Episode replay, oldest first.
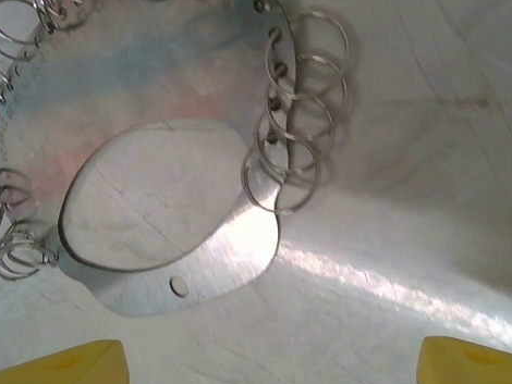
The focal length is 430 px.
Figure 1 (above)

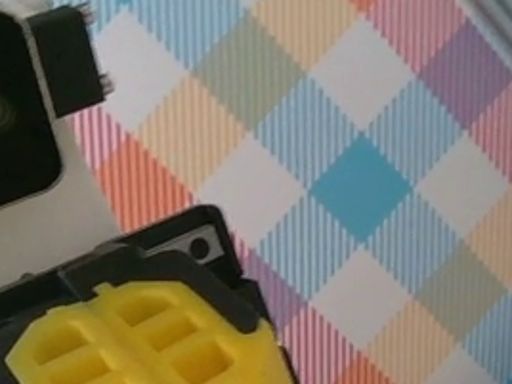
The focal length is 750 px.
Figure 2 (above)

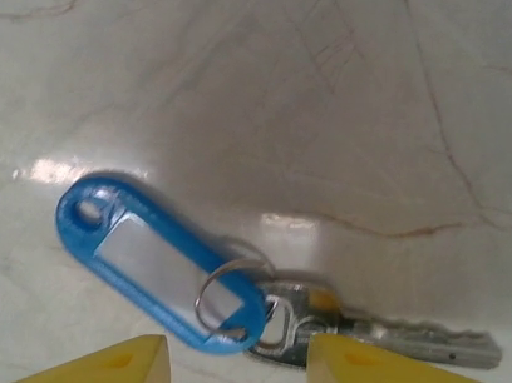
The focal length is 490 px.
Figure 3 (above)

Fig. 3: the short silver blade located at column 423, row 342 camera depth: 10.3cm
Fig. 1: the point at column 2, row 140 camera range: 20.4cm
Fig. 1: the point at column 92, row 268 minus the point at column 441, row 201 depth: 8.6cm
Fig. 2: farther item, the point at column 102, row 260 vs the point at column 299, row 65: the point at column 299, row 65
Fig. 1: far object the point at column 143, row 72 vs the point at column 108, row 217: the point at column 108, row 217
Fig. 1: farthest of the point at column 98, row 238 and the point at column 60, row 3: the point at column 98, row 238
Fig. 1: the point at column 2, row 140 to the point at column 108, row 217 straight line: 7.3cm
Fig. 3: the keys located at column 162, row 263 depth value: 10.2cm
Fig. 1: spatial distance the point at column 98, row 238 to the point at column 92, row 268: 1.8cm
